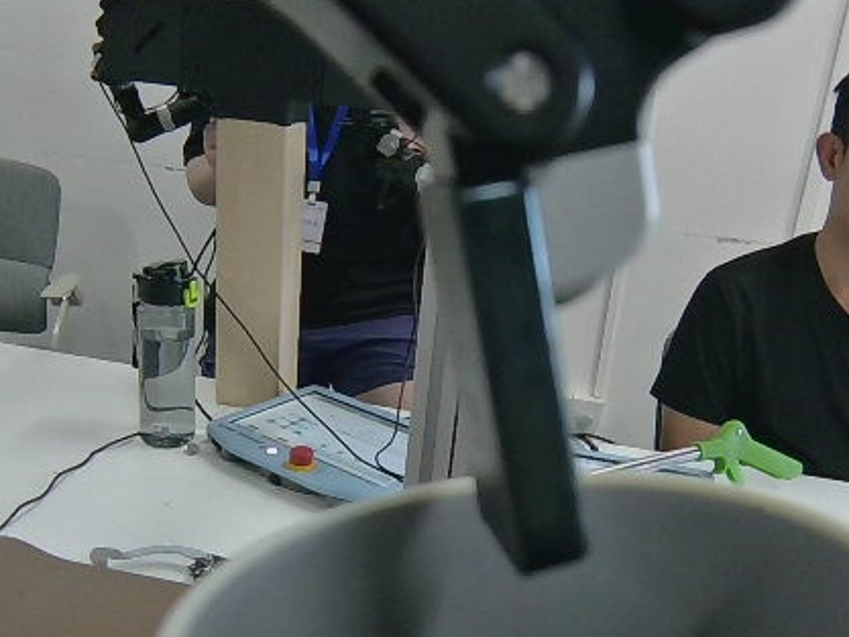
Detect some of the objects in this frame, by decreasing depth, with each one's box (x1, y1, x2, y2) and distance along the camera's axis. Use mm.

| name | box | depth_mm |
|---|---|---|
| wooden block | [216, 120, 305, 407] | 1229 |
| green clamp | [696, 419, 802, 482] | 1158 |
| clear water bottle | [134, 260, 200, 448] | 1131 |

